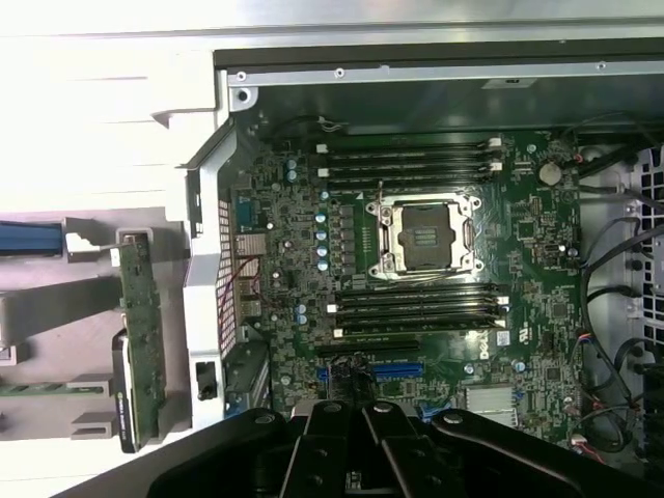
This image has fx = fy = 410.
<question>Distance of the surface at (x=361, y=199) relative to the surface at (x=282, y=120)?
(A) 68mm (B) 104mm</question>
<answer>B</answer>
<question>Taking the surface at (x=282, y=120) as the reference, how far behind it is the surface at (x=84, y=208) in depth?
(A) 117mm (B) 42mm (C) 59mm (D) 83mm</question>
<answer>D</answer>
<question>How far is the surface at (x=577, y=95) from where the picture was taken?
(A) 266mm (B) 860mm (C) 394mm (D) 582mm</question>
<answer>A</answer>
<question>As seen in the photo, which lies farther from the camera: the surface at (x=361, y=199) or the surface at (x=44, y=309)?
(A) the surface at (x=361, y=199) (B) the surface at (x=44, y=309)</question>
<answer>A</answer>
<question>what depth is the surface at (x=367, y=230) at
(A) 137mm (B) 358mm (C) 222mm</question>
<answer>B</answer>
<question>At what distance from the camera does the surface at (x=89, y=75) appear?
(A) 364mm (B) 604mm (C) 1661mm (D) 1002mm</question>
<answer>A</answer>
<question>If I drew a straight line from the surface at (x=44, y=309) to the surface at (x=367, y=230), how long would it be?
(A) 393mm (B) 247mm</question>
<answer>B</answer>
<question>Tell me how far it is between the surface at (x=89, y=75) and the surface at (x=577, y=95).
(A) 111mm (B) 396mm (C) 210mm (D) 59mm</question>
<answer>B</answer>
